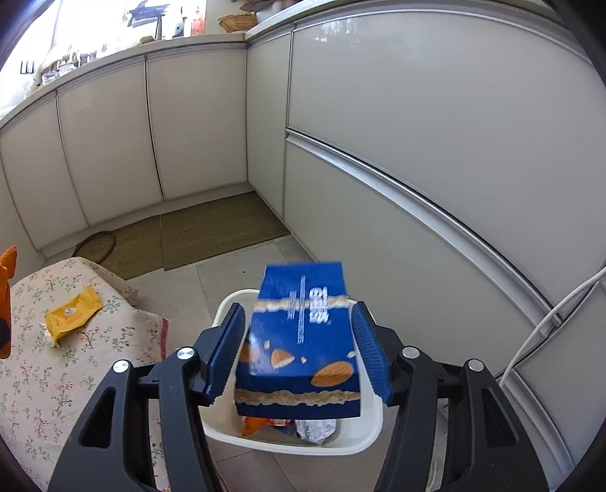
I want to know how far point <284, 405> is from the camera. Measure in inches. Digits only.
3.3

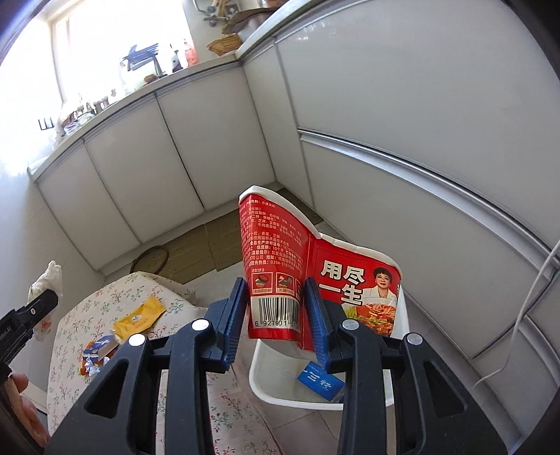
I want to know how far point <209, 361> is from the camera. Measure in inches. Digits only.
2.4

